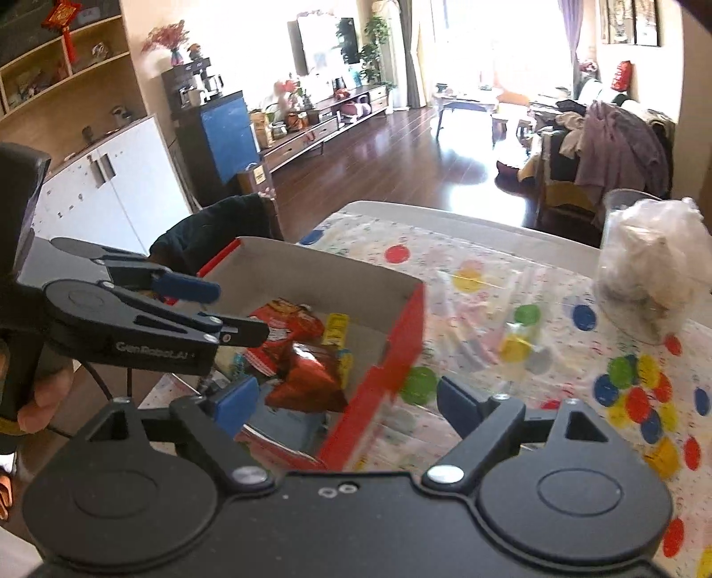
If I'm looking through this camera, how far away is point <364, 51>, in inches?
Around 132.4 in
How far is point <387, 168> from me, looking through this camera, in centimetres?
Around 266.9 cm
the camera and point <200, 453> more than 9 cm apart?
No
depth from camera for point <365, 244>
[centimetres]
Around 58.0 cm
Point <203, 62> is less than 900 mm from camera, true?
No
